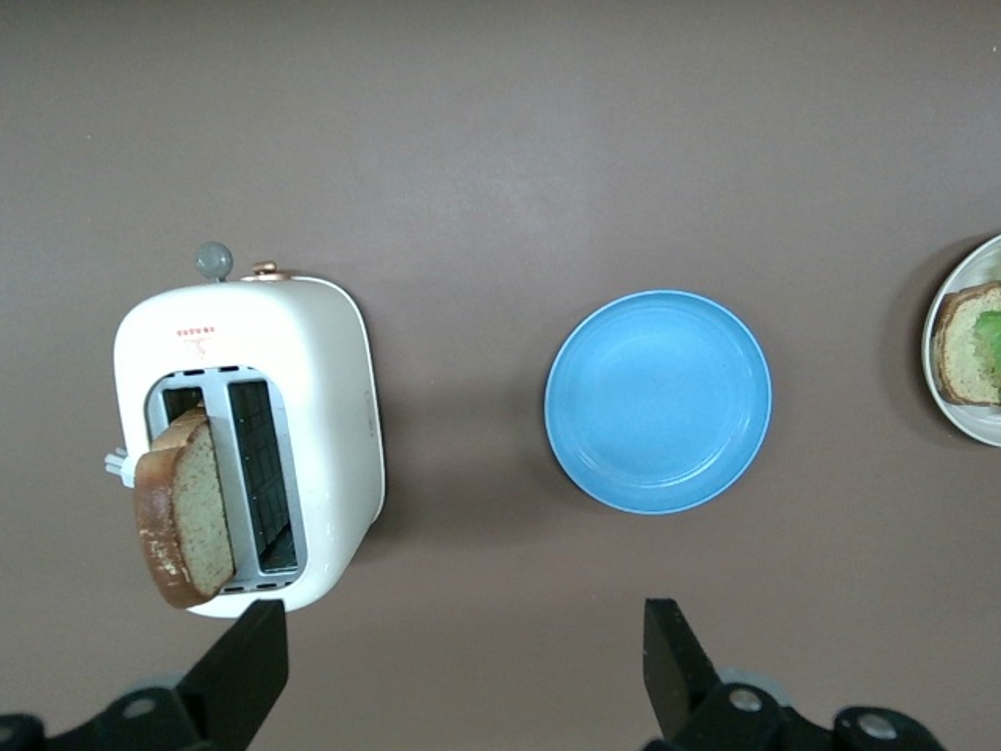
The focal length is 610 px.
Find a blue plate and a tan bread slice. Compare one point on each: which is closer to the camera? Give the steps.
Blue plate: pixel (659, 390), depth ≈ 54.2 cm
Tan bread slice: pixel (179, 493), depth ≈ 33.8 cm
Compare the depths: 33.8 < 54.2
Answer: tan bread slice
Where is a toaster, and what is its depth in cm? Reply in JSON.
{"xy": [266, 348], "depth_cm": 37.3}
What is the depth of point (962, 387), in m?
0.528
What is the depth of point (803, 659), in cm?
59.5
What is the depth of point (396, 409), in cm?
54.5
